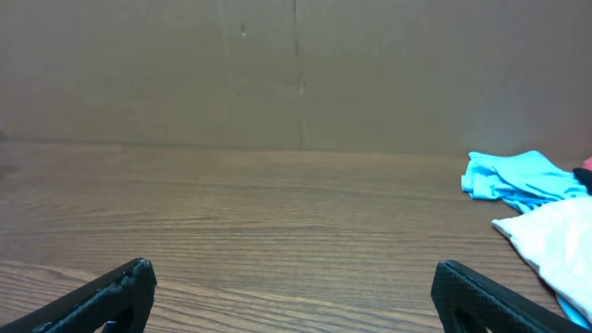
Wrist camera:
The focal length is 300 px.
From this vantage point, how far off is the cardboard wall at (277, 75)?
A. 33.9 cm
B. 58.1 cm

B

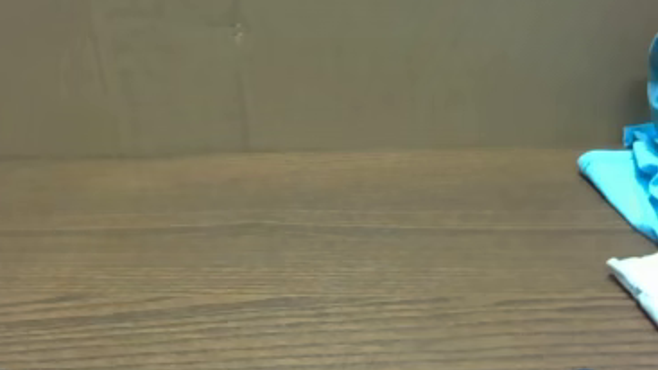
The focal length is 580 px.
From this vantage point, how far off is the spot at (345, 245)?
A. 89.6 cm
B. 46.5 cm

B

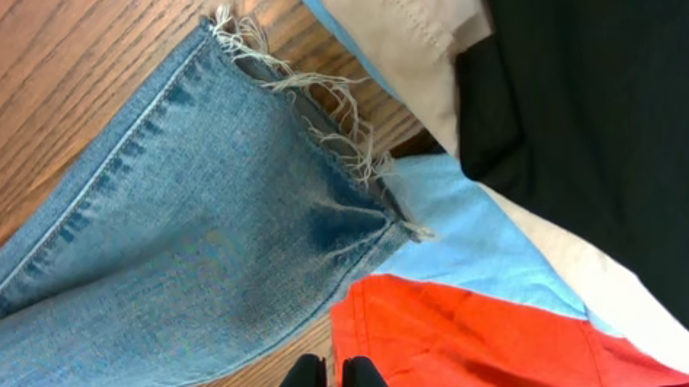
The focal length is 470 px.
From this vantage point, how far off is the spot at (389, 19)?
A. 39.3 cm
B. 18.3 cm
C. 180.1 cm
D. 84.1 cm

B

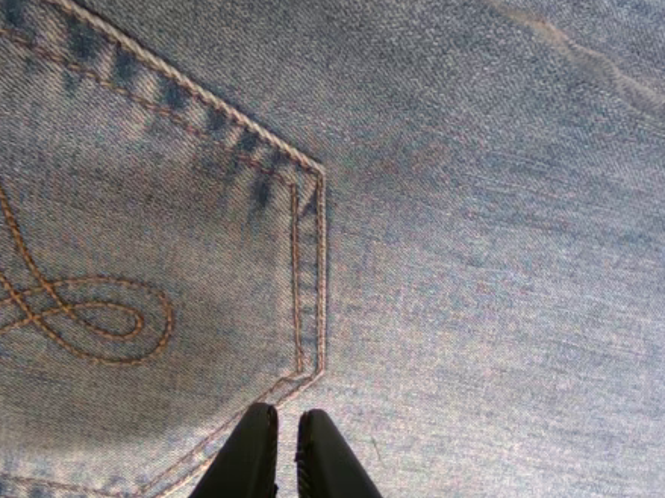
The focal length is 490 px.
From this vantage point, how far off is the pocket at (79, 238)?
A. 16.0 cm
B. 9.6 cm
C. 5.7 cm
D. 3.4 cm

B

